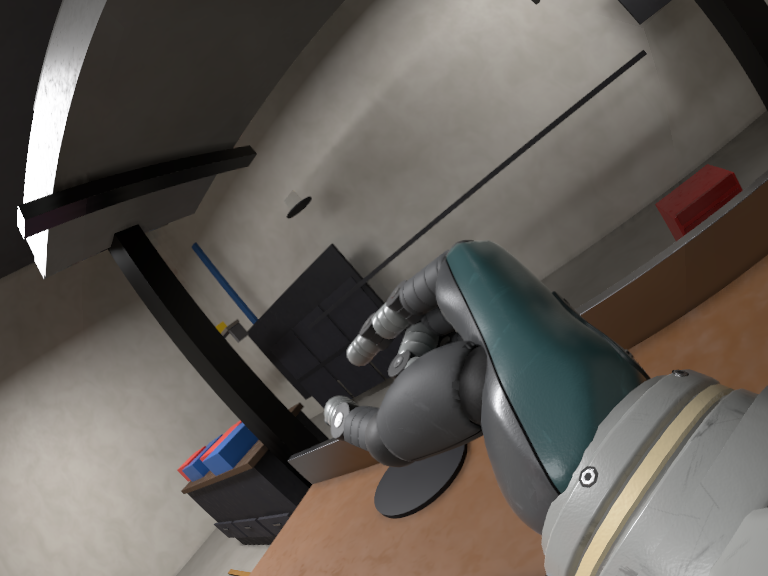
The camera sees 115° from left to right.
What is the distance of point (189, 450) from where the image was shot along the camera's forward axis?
4.88 meters

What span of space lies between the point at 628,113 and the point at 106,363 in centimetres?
730.2

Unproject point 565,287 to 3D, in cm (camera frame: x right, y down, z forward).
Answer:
(170.3, -0.5, 333.2)

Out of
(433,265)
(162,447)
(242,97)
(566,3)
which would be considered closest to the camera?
(433,265)

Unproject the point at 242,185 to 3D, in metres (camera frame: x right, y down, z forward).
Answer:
(-1.961, -1.421, 4.953)

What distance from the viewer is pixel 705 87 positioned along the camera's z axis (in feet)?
8.10

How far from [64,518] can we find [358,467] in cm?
503.5

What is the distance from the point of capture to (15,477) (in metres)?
2.79

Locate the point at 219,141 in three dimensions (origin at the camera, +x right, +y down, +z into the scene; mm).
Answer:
(-1142, -1017, 2368)

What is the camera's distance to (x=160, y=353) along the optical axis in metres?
5.39

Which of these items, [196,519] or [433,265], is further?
[196,519]

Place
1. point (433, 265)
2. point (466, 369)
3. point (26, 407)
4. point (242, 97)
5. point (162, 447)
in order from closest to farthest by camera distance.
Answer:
point (466, 369) → point (433, 265) → point (242, 97) → point (26, 407) → point (162, 447)

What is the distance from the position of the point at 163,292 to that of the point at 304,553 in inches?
80.69

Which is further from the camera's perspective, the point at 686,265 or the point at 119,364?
the point at 119,364

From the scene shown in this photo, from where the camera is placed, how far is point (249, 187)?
4.92m

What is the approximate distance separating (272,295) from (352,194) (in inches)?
82.48

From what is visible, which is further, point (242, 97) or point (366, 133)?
point (366, 133)

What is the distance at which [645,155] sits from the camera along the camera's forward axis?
3031 mm

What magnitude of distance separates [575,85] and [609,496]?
4.03 metres

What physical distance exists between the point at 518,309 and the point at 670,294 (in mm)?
641

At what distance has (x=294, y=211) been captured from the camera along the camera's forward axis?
4168 millimetres

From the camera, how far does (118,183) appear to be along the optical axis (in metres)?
1.67

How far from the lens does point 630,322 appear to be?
58.8cm
